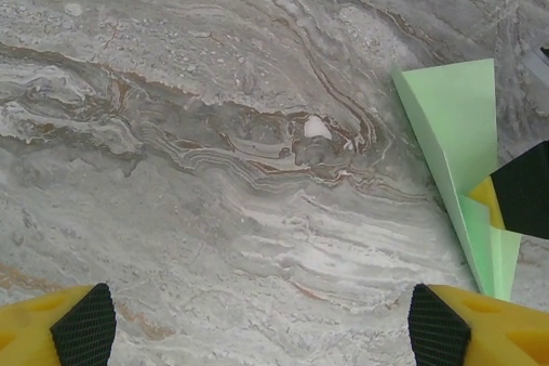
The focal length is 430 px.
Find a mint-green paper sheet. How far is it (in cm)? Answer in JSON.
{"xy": [449, 100], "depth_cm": 32.7}
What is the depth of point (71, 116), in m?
0.24
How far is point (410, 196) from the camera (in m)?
0.31
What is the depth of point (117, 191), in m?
0.24
